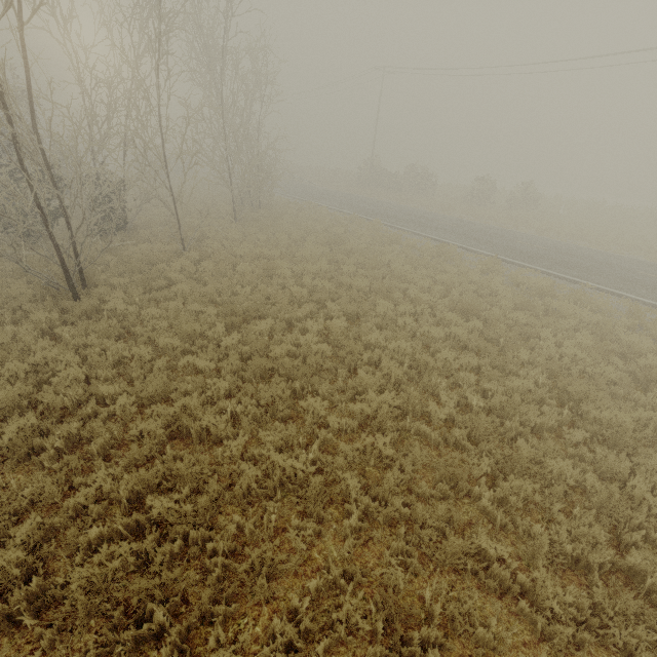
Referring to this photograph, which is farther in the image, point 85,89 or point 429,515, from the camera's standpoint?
point 85,89

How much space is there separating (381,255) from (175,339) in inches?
432

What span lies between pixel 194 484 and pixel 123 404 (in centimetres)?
280

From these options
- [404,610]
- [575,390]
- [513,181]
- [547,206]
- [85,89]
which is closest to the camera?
[404,610]

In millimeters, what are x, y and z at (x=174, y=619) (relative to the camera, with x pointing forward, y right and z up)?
(3777, -1777, -3346)

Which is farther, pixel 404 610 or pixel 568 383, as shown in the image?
pixel 568 383

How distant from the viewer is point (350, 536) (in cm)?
443

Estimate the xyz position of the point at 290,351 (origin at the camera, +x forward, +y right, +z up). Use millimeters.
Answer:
(8352, -979, -587)

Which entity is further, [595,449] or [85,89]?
[85,89]

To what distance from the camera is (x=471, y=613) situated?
388 centimetres

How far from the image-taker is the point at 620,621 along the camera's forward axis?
370 cm

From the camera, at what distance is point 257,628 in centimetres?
375

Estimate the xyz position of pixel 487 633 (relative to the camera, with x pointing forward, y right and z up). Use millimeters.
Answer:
(3617, 1746, -3363)

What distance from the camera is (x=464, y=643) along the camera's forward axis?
3738 millimetres

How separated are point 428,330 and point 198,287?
769 cm

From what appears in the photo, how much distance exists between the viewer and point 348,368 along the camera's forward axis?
8.09 m

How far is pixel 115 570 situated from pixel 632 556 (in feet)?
22.2

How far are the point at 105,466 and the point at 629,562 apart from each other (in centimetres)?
767

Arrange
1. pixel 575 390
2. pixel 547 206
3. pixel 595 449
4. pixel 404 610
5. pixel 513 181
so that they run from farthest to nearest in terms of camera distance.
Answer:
pixel 513 181 → pixel 547 206 → pixel 575 390 → pixel 595 449 → pixel 404 610

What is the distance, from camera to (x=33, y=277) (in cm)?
1095

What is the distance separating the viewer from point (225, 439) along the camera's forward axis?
5.51 meters

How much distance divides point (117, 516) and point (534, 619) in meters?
5.32

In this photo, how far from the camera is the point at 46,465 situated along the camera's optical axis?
16.9 feet
